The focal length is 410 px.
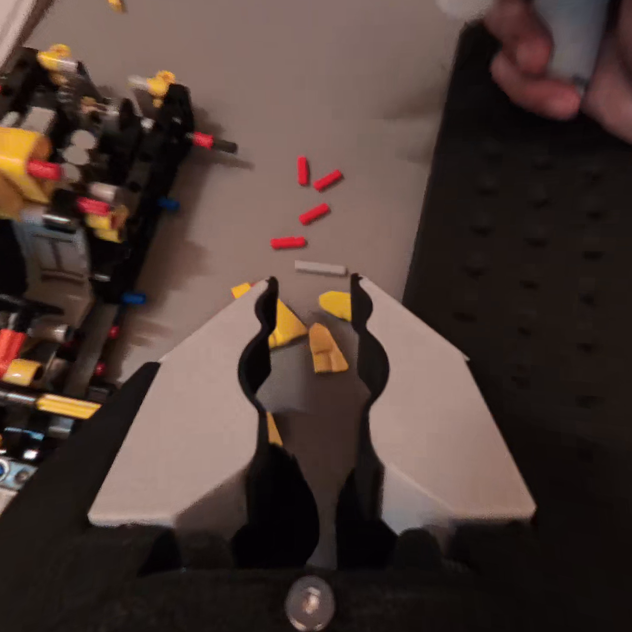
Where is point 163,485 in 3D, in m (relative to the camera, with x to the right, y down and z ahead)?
(-0.025, 0.028, 0.067)

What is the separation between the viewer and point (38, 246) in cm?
15.0

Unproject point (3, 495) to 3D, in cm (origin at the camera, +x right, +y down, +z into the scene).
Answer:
(-9.6, 5.5, 12.6)

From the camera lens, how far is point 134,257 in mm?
175

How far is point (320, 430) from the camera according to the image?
16.9cm

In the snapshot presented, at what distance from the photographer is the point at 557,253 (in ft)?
0.587

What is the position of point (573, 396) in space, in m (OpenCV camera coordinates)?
(0.099, 0.031, 0.157)

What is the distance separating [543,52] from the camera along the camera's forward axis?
0.170 metres

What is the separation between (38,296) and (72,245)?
0.091ft

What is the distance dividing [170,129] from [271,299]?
110 millimetres

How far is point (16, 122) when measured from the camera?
156 millimetres

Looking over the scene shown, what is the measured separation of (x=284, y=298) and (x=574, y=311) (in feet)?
0.403

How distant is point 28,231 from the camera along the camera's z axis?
0.477 feet

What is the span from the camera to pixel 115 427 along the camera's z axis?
7.8cm

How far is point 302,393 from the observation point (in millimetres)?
174
